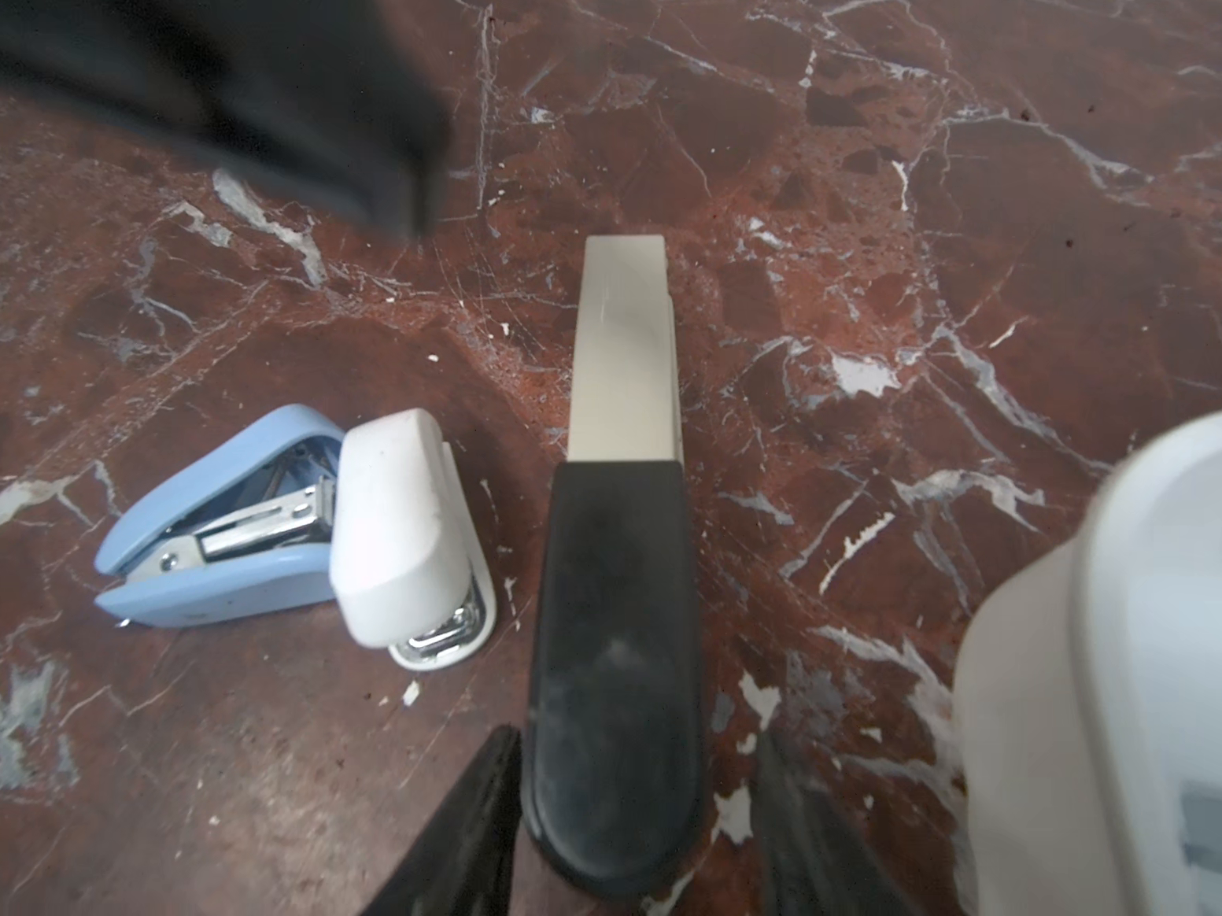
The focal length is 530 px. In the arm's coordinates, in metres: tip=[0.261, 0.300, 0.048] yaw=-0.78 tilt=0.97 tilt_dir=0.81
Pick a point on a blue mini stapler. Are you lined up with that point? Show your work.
Blue mini stapler: pixel (217, 550)
Going straight down, the gripper lands at: (624, 751)
Error right in the picture ≈ -0.099 m
Error up in the picture ≈ 0.042 m
Picture right, in the arm's axes = (cos(yaw), sin(yaw)) = (cos(-0.78), sin(-0.78)) = (0.711, -0.703)
Picture up, in the arm's axes = (-sin(yaw), cos(yaw)) = (0.703, 0.711)
Move = error right × picture right + error up × picture up = -0.099 × (0.711, -0.703) + 0.042 × (0.703, 0.711) = (-0.041, 0.099) m
Target = tip + move = (0.261, 0.300) + (-0.041, 0.099) = (0.220, 0.399) m
Distance to move = √((-0.041)² + 0.099²) = 0.107 m
Lined up (within 0.02 m)? 0.107 ≥ 0.02, so no
